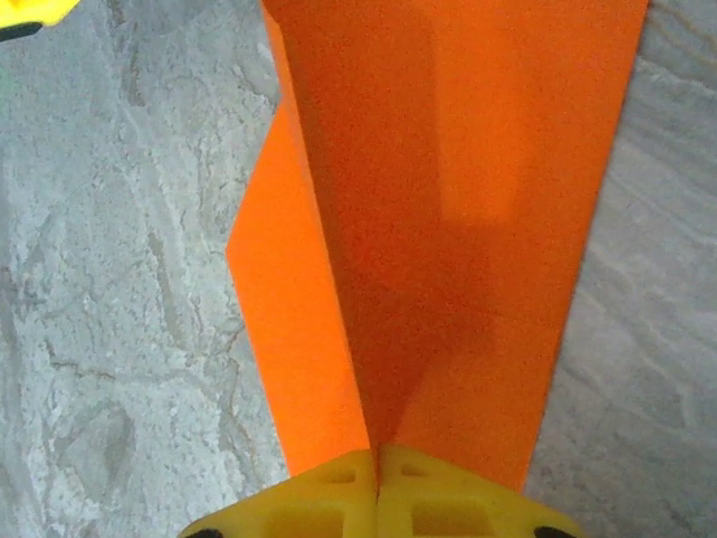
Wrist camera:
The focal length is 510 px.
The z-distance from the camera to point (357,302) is 12.0 centimetres.
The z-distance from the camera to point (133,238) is 18.0 centimetres.
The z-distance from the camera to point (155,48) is 20.7 centimetres.
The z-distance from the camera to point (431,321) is 11.2 centimetres.
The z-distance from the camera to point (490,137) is 11.5 centimetres.
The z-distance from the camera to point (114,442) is 15.7 centimetres.
